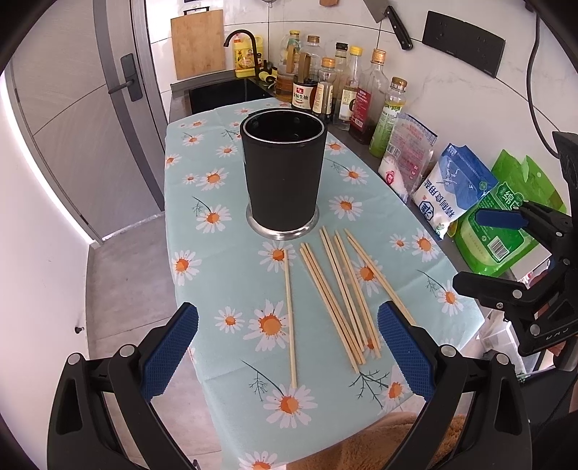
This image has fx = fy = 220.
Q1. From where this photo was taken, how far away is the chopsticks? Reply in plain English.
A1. The chopsticks lie at roughly 29.8 centimeters from the camera.

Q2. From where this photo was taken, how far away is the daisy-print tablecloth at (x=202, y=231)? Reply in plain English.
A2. The daisy-print tablecloth lies at roughly 34.7 centimeters from the camera.

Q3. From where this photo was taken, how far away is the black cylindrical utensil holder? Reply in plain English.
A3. The black cylindrical utensil holder lies at roughly 24.5 centimeters from the camera.

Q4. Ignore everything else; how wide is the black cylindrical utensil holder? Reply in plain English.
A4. Edge to edge, the black cylindrical utensil holder spans 9.9 centimeters.

